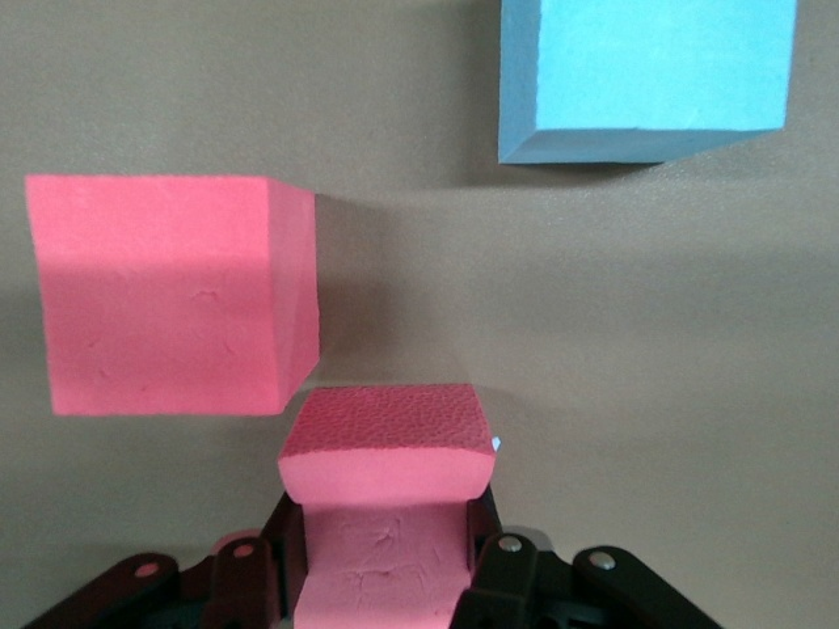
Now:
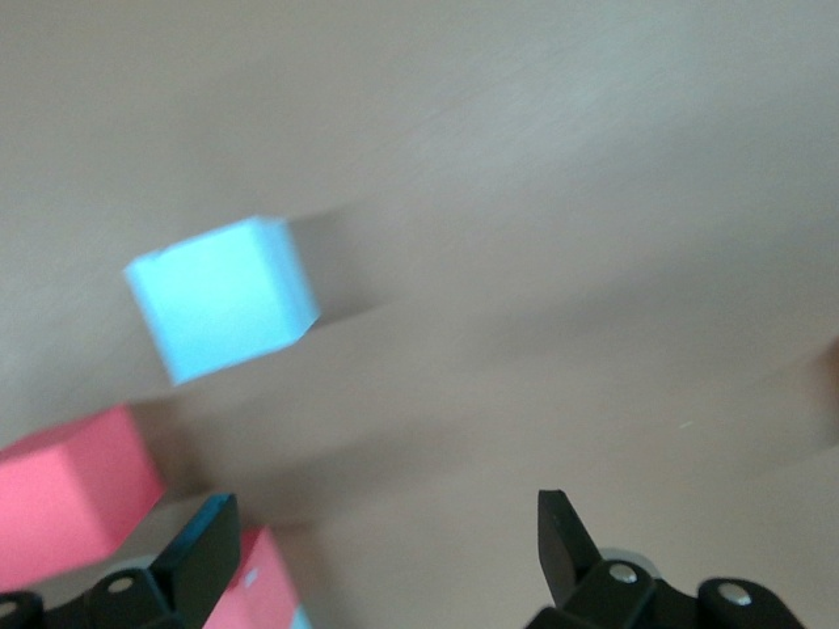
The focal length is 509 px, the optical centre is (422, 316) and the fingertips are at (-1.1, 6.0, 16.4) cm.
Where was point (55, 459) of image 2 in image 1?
[265, 188]
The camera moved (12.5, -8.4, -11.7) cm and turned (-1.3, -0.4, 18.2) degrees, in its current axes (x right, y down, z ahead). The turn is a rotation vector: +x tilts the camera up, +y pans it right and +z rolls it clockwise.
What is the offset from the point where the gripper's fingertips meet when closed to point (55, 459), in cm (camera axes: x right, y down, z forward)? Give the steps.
Match in image 1: (265, 188)
Lens distortion: small
Without the rotation = (265, 188) rotated by (1.3, 0.4, -18.2) degrees = (234, 231)
Disparity in y = 231 − 459 = -228 px
Pixels from centre = 231 − 316 = -85 px
Depth = (focal length × move down − pixels from centre × move ahead) ÷ disparity = (509 × (-8.4) − (-85) × (-11.7)) ÷ (-228) = (-4275.6 − 994.5) ÷ (-228) = -5270.1 ÷ (-228) = 23.1 cm
Right of the camera ≈ -16.9 cm
Down from the camera ≈ 6.6 cm
From the fingertips = (right, down, depth) − fingertips = (-16.9, 6.6, 23.1) − (-1.1, 6.0, 16.4) = (-15.8, 0.6, 6.7) cm
If I closed now, would that point be between the fingertips? no
